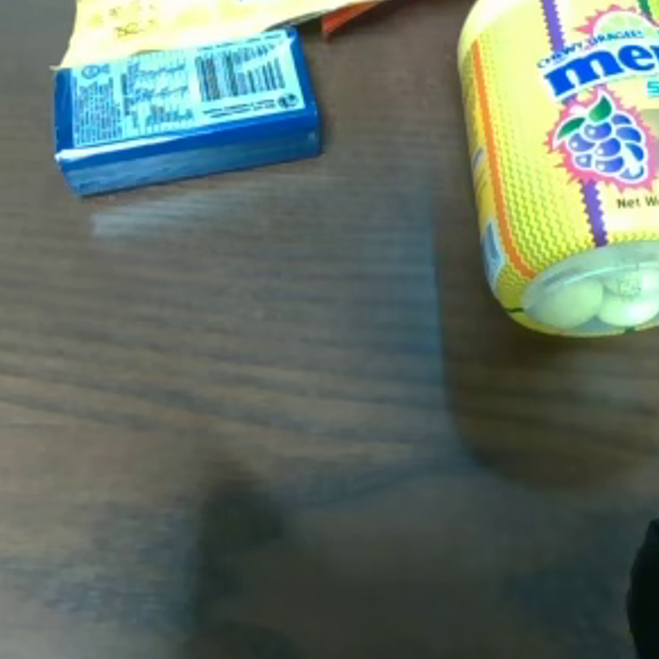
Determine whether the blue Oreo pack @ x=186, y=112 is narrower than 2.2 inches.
yes
